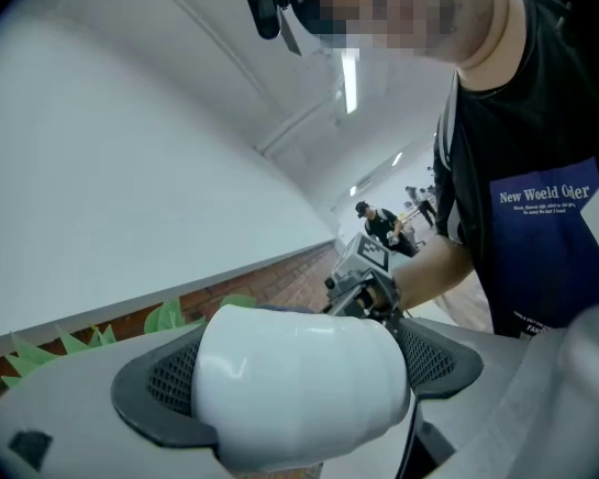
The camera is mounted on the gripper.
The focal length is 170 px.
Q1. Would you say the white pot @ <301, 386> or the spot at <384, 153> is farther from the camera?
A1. The spot at <384, 153>

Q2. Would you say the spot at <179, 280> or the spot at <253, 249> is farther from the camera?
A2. The spot at <253, 249>

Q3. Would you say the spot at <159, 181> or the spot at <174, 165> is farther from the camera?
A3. The spot at <174, 165>

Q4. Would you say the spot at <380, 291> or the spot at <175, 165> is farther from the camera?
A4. The spot at <175, 165>

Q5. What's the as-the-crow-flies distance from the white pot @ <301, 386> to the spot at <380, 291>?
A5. Approximately 18.5 cm

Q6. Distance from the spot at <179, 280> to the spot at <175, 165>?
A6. Approximately 43.4 cm

